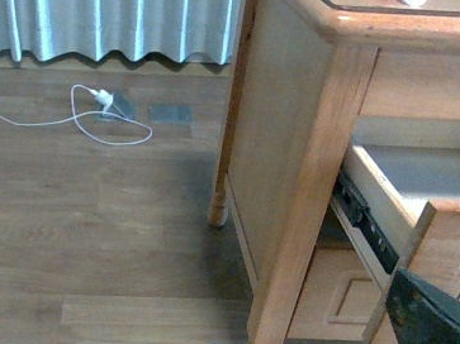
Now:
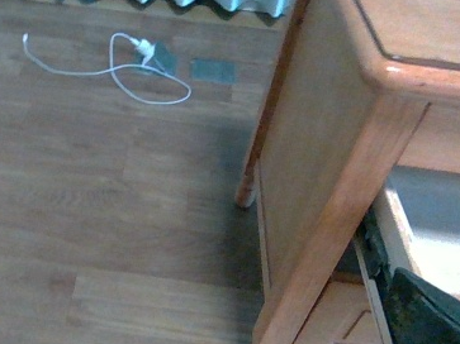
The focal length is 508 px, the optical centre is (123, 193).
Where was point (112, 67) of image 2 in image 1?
[74, 115]
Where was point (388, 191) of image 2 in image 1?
[355, 146]
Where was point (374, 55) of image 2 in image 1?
[325, 10]
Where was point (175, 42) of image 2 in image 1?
[131, 92]
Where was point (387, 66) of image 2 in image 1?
[338, 15]
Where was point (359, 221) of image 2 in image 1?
[334, 180]
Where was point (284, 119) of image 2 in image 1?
[247, 123]
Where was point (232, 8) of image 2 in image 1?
[181, 59]
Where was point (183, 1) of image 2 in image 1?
[134, 57]
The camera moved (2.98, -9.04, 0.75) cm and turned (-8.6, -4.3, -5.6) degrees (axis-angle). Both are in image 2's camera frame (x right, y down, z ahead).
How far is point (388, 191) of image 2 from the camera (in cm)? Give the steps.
In image 1: (355, 146)
Lens distortion: small
Without the rotation = (355, 146) rotated by (8.6, 4.3, 5.6) degrees = (416, 91)
Shift in y = 91 − 191 = -100 px
Pixels from centre = 91 − 193 = -102 px
Depth = (focal length × move down − pixels from centre × move ahead) ÷ shift = (508 × (-9.04) − (-102) × 0.75) ÷ (-100) = (-4592.32 − (-76.5)) ÷ (-100) = -4515.82 ÷ (-100) = 45.2 cm
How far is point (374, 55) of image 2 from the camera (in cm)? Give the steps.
In image 1: (325, 10)
Lens distortion: small
Without the rotation = (325, 10) rotated by (8.6, 4.3, 5.6) degrees = (409, -65)
Shift in y = -65 − 55 = -120 px
Pixels from centre = -65 − 193 = -258 px
Depth = (focal length × move down − pixels from centre × move ahead) ÷ shift = (508 × (-9.04) − (-258) × 0.75) ÷ (-120) = (-4592.32 − (-193.5)) ÷ (-120) = -4398.82 ÷ (-120) = 36.7 cm
